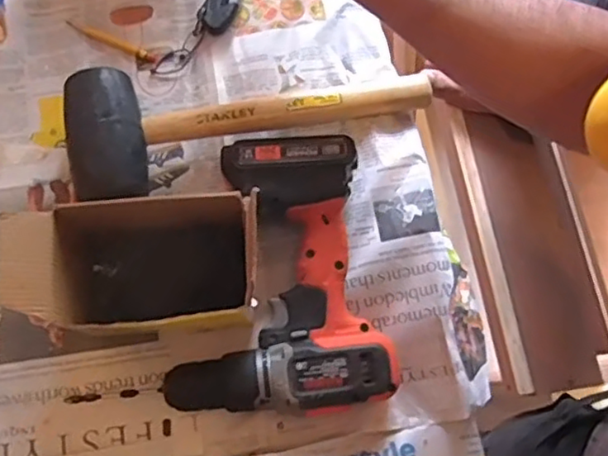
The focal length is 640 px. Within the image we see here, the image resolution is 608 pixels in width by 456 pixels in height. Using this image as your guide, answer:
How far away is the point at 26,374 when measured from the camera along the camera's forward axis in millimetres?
536

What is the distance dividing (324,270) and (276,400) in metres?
0.11

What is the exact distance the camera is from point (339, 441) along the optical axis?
1.716 ft

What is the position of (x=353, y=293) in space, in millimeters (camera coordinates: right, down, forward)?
(42, 57, 554)

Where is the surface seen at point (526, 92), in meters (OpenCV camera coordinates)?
(0.149, -0.091, 0.435)

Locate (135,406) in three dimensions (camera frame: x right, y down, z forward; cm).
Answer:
(-14.5, 15.3, 53.8)

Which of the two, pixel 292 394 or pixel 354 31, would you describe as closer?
pixel 292 394

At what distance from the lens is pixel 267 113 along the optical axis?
1.880ft

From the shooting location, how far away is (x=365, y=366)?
1.651 ft

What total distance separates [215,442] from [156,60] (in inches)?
14.21

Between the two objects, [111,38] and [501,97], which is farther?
[111,38]

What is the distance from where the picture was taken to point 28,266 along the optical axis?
1.493 ft

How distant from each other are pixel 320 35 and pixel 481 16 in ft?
0.75

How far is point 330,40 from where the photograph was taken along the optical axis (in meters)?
0.63

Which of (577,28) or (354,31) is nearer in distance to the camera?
(577,28)

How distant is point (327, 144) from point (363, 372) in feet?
0.61

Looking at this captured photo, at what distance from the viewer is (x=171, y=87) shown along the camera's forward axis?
610mm

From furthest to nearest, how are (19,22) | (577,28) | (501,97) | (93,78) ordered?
(19,22) > (93,78) > (501,97) > (577,28)

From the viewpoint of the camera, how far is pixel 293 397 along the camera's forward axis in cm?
49.2

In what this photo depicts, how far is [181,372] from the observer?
0.52 metres

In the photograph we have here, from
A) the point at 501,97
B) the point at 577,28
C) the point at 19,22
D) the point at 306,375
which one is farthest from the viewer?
the point at 19,22

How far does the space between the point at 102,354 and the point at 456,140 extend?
1.660ft

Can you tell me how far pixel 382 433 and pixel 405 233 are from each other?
170 millimetres
